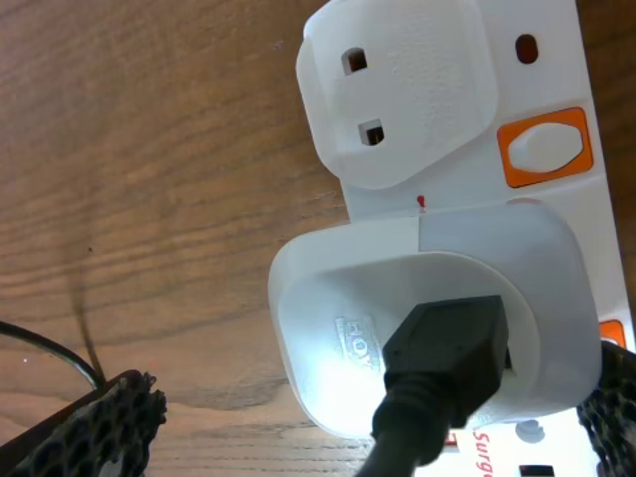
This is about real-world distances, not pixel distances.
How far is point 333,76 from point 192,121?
0.074 m

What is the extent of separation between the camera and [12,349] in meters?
0.234

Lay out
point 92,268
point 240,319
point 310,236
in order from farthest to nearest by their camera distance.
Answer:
point 92,268 > point 240,319 > point 310,236

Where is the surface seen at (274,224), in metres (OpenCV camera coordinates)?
(-0.015, -0.005, 0.159)

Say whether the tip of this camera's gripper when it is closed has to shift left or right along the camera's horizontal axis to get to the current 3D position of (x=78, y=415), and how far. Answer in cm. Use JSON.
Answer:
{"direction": "left", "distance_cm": 4.7}

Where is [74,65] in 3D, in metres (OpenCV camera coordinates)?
(-0.098, -0.070, 0.180)

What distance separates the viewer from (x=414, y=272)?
8.1cm

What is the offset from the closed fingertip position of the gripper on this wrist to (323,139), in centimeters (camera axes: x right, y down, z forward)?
(-0.5, -6.0, 1.9)

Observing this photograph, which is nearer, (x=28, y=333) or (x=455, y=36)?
(x=455, y=36)

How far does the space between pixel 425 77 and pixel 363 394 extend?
7.5 centimetres

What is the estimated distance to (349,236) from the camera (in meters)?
0.092

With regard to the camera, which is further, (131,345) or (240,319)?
(131,345)

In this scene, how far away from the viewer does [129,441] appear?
90 mm

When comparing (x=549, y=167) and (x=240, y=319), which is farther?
(x=240, y=319)

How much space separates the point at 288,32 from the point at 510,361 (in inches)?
4.78

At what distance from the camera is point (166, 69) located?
0.538ft

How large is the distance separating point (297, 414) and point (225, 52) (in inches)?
5.47

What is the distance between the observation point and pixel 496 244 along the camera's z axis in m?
0.078

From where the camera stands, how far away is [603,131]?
4.46 inches

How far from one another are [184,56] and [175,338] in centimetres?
11.4

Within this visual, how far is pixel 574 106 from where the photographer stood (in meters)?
0.097

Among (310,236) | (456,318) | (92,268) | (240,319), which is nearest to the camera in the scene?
(456,318)

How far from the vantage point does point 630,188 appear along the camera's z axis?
0.113 m

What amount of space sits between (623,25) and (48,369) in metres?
0.275

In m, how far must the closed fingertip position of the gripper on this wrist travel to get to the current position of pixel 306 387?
0.011

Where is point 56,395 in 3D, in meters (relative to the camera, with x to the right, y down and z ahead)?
(-0.133, 0.080, 0.228)

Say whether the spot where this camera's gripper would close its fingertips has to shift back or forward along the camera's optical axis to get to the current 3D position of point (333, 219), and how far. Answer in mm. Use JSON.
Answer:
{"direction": "forward", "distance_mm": 55}
